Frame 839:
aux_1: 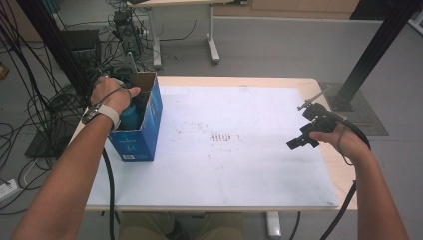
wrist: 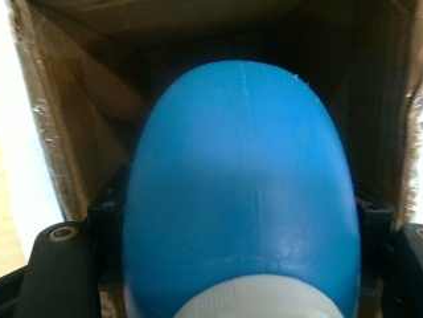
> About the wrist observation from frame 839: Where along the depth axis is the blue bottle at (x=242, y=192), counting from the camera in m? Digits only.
0.065
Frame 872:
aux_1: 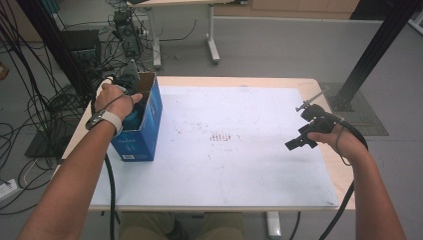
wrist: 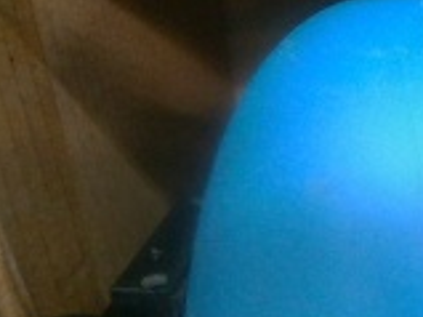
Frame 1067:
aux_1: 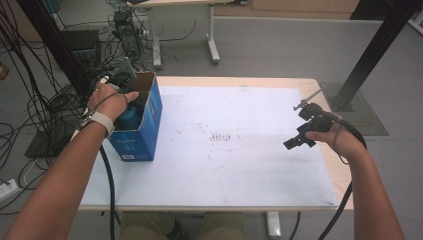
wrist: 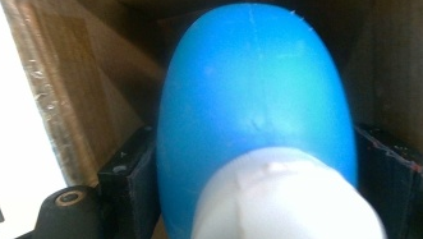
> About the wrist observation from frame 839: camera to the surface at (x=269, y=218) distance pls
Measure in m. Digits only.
0.064
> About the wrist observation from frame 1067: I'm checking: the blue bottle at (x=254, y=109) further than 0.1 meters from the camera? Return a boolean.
False
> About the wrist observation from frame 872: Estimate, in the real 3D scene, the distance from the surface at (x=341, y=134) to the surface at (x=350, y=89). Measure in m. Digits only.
0.006
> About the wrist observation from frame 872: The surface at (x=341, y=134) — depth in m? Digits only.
0.067
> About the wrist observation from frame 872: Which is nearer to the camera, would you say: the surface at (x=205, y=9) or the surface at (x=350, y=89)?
surface at (x=350, y=89)
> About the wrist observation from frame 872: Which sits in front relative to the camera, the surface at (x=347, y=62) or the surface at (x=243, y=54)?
surface at (x=347, y=62)
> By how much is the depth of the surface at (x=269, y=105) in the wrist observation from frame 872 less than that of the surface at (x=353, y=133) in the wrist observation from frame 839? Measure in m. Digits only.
0.033
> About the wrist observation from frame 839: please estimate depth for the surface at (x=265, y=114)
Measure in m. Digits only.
0.071
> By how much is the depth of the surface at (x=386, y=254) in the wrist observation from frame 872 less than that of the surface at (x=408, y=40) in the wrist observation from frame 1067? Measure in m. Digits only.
0.023
